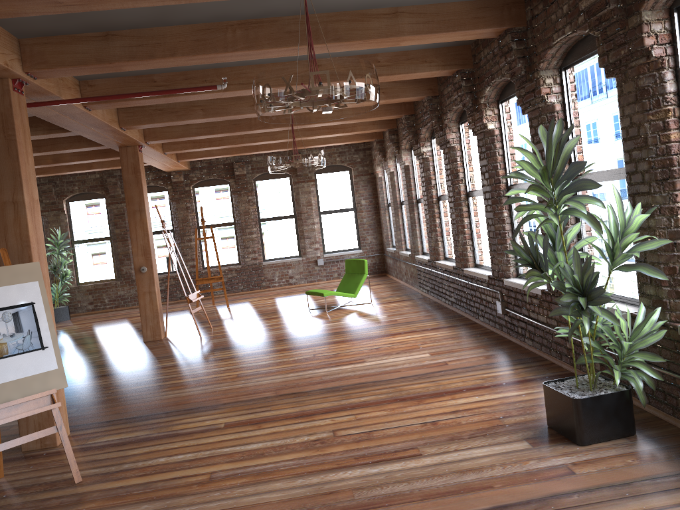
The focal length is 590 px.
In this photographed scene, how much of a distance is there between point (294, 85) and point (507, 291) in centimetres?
419

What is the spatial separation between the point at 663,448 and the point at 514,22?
3614mm

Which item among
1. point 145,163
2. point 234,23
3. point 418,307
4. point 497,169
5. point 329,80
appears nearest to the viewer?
point 329,80

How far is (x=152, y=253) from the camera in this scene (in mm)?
9318

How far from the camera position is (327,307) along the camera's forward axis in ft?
34.7

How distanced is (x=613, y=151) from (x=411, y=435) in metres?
2.67

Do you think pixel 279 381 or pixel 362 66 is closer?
pixel 362 66

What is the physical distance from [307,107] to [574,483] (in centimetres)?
286

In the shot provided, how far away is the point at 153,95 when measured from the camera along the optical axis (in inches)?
227

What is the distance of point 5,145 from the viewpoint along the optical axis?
4831 millimetres

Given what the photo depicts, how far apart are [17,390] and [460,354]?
4.18 meters

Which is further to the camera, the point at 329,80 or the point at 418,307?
the point at 418,307

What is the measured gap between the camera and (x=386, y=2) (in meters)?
5.00

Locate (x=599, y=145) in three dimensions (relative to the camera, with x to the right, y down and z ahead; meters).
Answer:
(2.11, -0.67, 4.78)

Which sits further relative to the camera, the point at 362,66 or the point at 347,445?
the point at 347,445

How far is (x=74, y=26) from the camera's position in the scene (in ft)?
15.4

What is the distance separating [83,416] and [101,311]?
872cm

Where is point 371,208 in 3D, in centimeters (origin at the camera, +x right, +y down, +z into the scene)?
(78, -48, 1449)

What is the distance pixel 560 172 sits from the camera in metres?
3.70

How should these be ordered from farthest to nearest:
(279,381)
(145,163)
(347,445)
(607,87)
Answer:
(145,163)
(279,381)
(607,87)
(347,445)

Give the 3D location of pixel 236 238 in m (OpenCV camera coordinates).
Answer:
(-2.51, 0.25, 14.30)

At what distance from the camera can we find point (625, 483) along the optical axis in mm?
3231

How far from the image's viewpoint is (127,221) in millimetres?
13914
